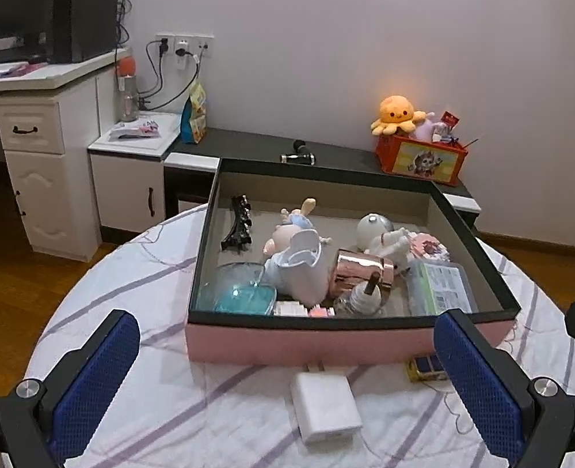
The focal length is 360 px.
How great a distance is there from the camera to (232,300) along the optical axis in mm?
297

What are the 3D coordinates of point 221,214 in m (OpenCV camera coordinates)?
(-0.077, -0.023, 0.408)

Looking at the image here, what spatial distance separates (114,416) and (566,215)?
7.574ft

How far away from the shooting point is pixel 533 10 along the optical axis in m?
1.043

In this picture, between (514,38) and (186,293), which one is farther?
(514,38)

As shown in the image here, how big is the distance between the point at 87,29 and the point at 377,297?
1297 mm

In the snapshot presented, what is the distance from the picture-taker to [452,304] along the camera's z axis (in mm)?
294

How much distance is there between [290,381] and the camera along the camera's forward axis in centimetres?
24.8

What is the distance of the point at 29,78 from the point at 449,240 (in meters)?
1.172

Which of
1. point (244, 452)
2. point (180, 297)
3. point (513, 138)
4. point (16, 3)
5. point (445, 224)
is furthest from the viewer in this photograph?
point (513, 138)

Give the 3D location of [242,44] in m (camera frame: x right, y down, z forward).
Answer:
(-0.179, -0.741, 1.250)

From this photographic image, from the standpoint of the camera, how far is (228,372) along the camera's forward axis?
252 millimetres

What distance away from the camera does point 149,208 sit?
1257mm

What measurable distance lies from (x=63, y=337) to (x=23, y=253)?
1334mm

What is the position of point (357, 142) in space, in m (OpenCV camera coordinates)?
(0.302, -0.391, 1.478)

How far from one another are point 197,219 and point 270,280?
145mm

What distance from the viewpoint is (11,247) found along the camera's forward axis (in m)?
1.201

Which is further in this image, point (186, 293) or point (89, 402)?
point (186, 293)

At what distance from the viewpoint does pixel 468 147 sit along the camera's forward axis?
4.799 ft

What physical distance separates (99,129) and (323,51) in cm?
91.8

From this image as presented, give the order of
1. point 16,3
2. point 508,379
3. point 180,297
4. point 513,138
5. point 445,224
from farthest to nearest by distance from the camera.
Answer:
point 513,138, point 16,3, point 445,224, point 180,297, point 508,379

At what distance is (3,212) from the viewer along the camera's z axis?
1.355m

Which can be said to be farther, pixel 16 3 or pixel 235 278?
pixel 16 3
